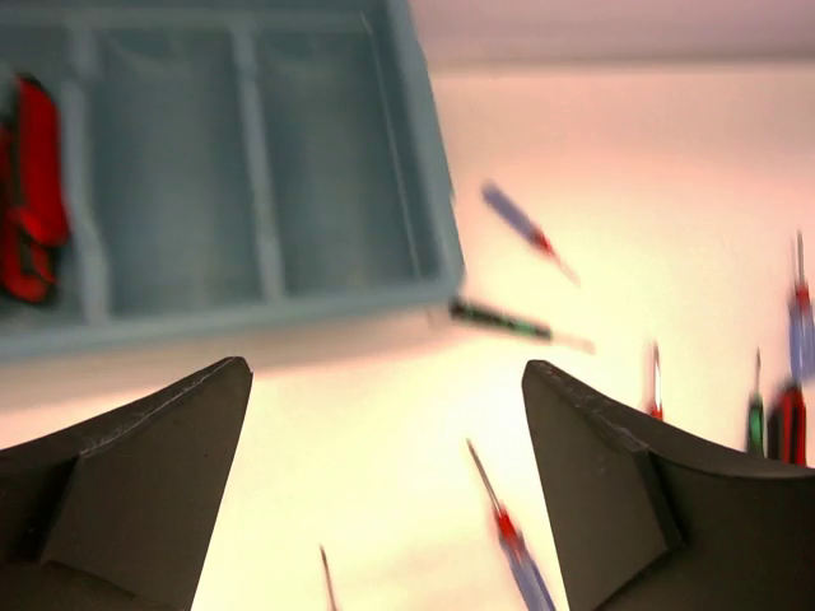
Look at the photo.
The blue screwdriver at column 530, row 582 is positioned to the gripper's right.
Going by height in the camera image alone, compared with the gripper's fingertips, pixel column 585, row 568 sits lower.
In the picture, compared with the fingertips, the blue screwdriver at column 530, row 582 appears lower.
